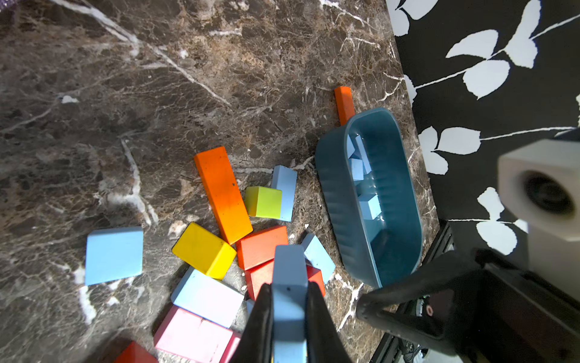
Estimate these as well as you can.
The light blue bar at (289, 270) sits 78 millimeters from the camera.
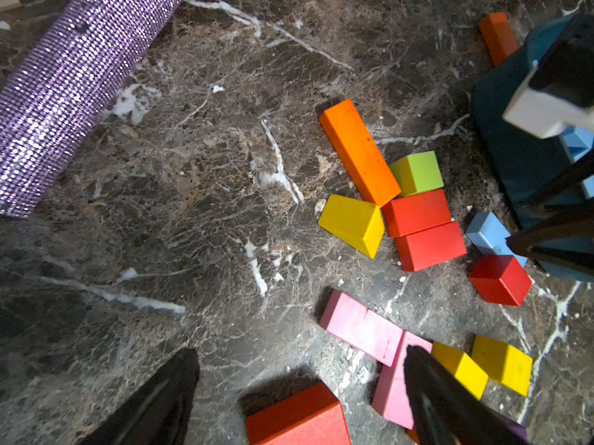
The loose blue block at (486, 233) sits 233 millimeters from the camera.
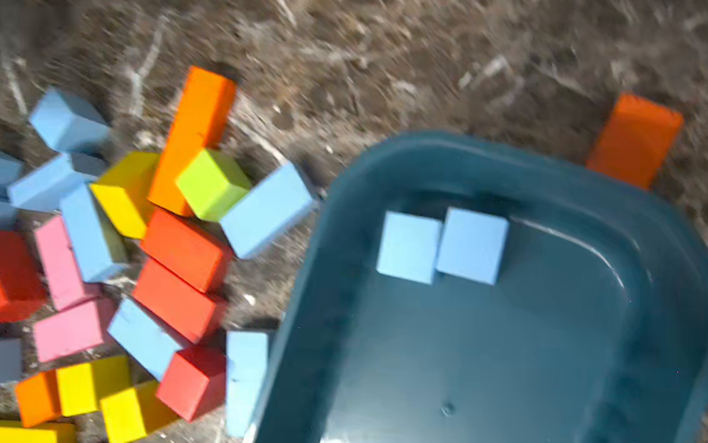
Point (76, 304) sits 309 millimeters from the camera.
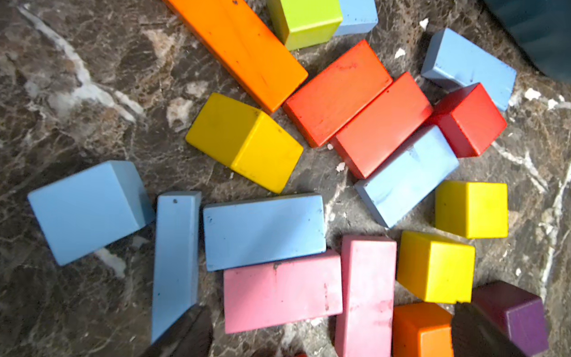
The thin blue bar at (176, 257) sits 140 millimeters from the camera.
